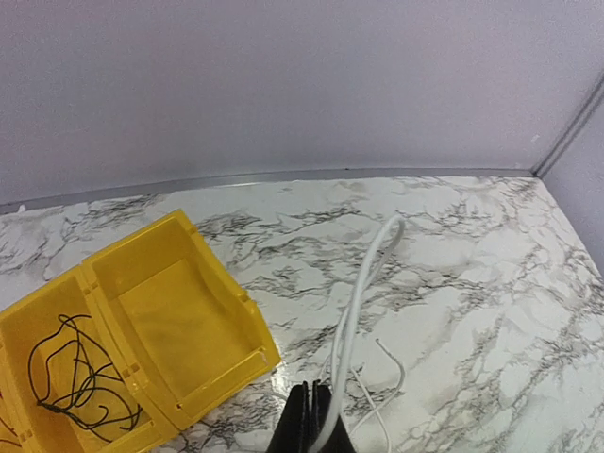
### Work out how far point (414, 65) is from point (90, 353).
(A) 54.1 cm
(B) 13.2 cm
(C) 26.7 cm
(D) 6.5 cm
(A) 54.1 cm

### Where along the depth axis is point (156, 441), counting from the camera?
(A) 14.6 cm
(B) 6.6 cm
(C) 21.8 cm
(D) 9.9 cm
(C) 21.8 cm

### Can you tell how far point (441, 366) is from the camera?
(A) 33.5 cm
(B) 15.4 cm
(A) 33.5 cm

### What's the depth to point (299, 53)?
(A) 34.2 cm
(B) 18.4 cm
(A) 34.2 cm

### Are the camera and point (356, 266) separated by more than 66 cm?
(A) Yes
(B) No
(B) No

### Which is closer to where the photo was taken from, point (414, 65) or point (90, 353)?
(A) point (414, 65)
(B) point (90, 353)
(B) point (90, 353)

